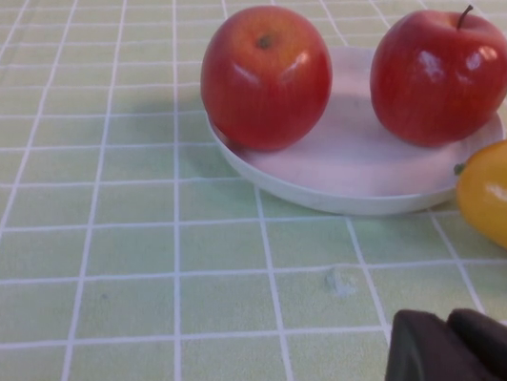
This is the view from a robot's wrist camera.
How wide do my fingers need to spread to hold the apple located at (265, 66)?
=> About 7.8 centimeters.
